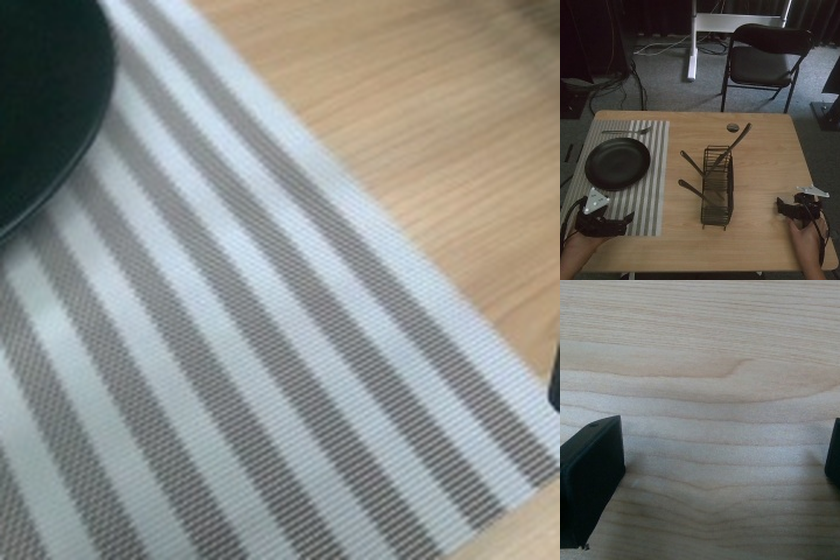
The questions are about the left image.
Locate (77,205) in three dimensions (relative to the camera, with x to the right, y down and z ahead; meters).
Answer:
(-0.073, -0.027, 0.221)

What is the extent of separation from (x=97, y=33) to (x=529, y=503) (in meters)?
0.213

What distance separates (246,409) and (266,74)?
0.490ft

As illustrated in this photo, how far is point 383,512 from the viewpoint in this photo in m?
0.180

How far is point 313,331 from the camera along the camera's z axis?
0.206 m

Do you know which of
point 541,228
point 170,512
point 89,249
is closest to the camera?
point 170,512

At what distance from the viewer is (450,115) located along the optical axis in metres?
0.267

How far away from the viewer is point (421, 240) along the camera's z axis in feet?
0.758

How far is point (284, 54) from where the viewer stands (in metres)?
0.277

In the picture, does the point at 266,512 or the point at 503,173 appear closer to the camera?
the point at 266,512

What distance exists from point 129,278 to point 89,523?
0.256 ft

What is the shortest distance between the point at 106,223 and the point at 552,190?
0.547 feet

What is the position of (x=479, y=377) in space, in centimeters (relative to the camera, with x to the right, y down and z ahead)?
(6.1, 3.0, 20.5)

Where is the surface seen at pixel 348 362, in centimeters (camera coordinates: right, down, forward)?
(2.0, 2.6, 20.2)

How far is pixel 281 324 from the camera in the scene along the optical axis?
0.206 meters

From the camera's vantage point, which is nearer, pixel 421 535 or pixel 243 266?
pixel 421 535

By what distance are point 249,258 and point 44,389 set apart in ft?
0.261

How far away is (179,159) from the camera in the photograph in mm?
238

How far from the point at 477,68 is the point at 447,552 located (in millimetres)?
202

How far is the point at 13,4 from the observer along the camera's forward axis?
10.05 inches

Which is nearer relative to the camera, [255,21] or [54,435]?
[54,435]

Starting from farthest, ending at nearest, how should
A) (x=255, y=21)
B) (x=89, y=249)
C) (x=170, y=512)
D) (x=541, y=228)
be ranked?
1. (x=255, y=21)
2. (x=541, y=228)
3. (x=89, y=249)
4. (x=170, y=512)

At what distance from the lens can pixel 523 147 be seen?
0.858ft
